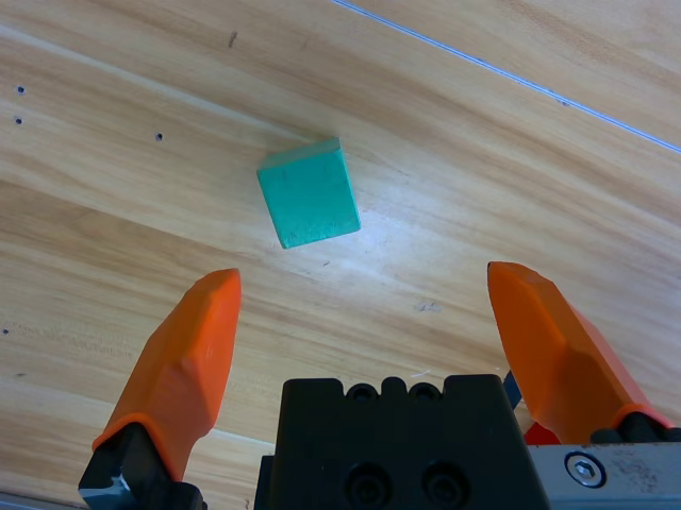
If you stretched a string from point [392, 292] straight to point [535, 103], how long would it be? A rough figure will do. Estimated: 13 cm.
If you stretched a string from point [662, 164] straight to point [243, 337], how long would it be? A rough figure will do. Estimated: 27 cm.
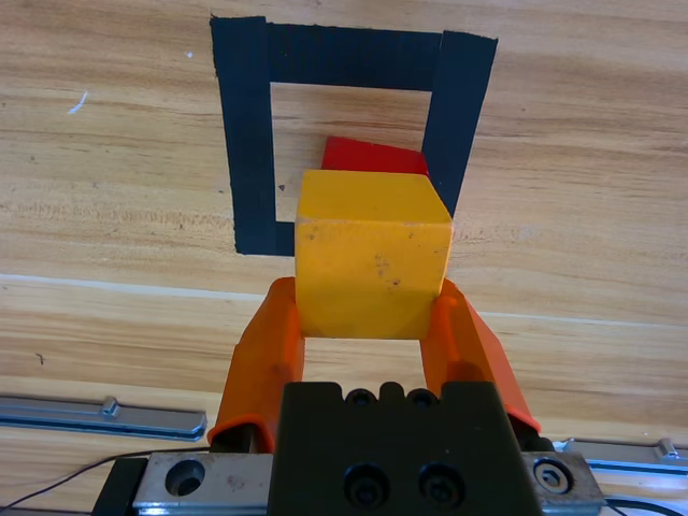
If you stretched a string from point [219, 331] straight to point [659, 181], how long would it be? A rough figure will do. Estimated: 23 cm.
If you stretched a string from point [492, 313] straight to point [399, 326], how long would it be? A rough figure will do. Estimated: 11 cm.
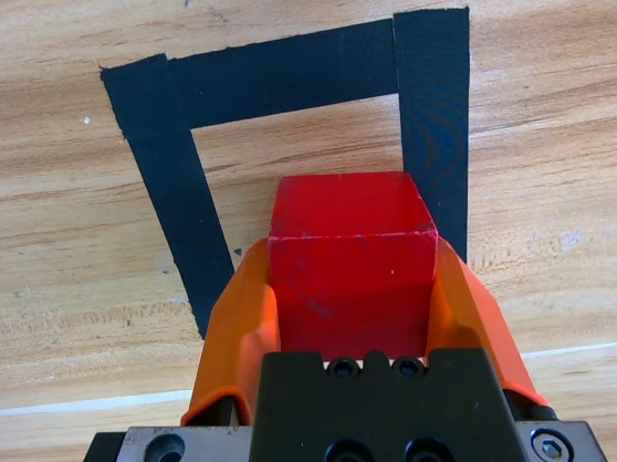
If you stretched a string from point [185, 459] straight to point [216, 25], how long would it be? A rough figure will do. Estimated: 10 cm.
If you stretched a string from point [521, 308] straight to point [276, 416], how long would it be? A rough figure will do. Estimated: 13 cm.
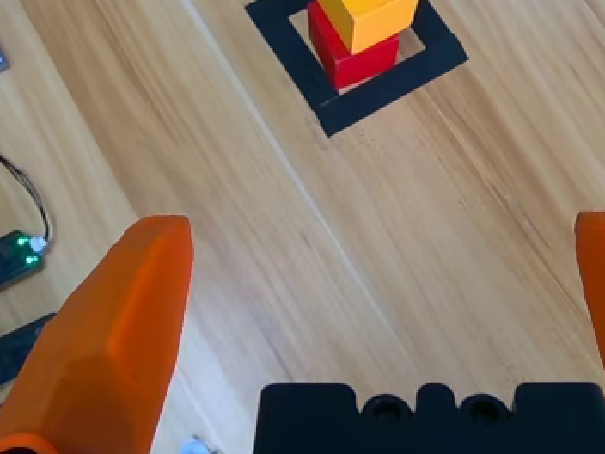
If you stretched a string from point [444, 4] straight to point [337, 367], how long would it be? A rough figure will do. Estimated: 23 cm.
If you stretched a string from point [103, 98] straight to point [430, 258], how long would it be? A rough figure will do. Estimated: 22 cm.
